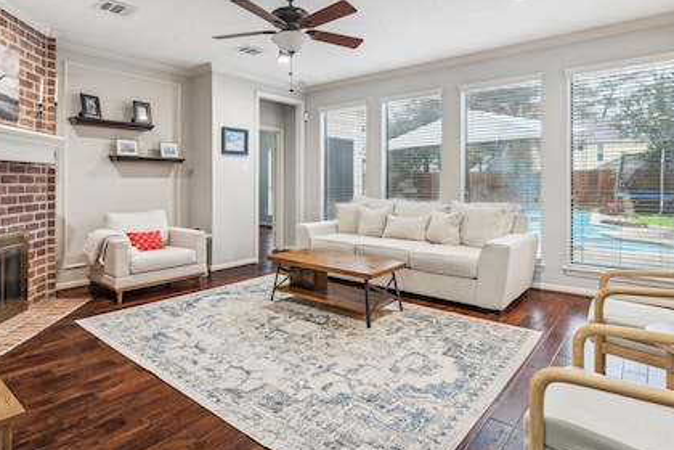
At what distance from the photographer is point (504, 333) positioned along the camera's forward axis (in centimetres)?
334

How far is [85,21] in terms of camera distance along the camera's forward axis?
141 inches

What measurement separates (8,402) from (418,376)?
2036mm

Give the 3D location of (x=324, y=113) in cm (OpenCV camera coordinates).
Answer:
(-20, -175, 630)

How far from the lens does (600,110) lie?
13.6 ft

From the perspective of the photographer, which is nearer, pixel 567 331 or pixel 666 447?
pixel 666 447

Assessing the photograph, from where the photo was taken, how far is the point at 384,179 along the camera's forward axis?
578 centimetres

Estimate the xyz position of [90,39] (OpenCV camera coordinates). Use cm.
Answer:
(-256, -194, 404)

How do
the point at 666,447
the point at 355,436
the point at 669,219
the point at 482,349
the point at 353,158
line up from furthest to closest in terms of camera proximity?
the point at 353,158 > the point at 669,219 > the point at 482,349 > the point at 355,436 > the point at 666,447

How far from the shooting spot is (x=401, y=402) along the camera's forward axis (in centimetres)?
233

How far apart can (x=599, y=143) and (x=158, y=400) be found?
4.35 metres

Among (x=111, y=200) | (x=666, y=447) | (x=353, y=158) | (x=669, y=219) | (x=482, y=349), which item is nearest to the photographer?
(x=666, y=447)

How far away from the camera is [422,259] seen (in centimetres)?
410

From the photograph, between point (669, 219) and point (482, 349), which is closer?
point (482, 349)

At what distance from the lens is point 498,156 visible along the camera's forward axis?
480 cm

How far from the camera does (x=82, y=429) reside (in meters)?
2.02

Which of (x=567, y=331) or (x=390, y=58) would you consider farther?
(x=390, y=58)

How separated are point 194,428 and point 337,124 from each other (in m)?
4.93

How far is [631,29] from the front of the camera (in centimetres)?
386

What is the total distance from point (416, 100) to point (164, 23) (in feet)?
10.4

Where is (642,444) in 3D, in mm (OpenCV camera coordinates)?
(824, 582, 1256)

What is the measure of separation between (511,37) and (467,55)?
63 cm

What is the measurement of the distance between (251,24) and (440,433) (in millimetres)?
3499
